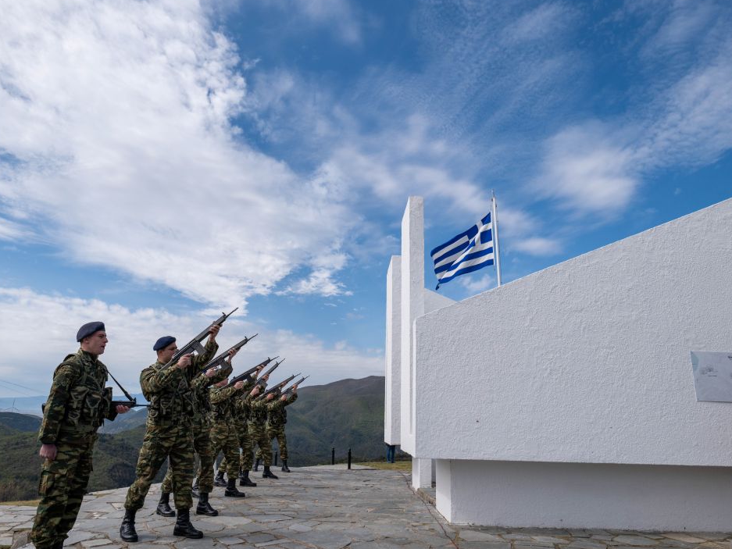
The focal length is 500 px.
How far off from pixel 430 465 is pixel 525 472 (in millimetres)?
3970

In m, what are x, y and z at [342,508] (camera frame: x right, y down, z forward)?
(-0.38, 3.73, 7.89)

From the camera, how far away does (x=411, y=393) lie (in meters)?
8.08

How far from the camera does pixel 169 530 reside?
5842 mm

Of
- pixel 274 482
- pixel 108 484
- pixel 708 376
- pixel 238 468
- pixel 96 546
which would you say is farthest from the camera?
pixel 108 484

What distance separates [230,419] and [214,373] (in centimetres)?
218

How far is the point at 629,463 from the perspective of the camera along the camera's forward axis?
6632 millimetres

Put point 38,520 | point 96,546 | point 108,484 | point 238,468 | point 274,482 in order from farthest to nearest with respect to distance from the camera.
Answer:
point 108,484 > point 274,482 > point 238,468 > point 96,546 > point 38,520

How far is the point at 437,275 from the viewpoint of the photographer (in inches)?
420

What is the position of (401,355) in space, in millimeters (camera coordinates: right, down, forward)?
(745, 1752, 10690)

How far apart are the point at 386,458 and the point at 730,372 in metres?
14.8

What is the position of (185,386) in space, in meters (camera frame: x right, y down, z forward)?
(-2.25, 1.40, 6.11)

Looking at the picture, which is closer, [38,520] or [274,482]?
[38,520]

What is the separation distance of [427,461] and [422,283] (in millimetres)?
4078

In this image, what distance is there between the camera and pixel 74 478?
446cm

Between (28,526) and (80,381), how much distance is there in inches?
144

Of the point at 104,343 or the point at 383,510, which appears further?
the point at 383,510

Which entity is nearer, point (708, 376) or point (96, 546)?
point (96, 546)

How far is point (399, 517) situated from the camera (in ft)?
23.8

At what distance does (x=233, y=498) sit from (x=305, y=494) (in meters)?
1.47

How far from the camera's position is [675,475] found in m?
6.96

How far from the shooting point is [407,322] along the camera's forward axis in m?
9.02

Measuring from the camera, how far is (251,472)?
43.7 ft
